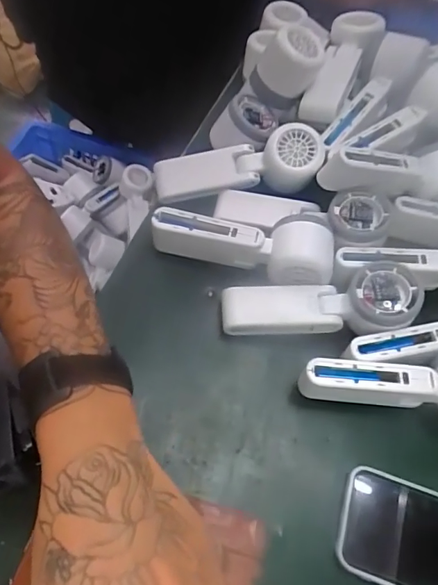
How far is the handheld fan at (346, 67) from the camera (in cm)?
49.5
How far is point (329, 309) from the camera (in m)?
0.382
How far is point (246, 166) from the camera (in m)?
0.439
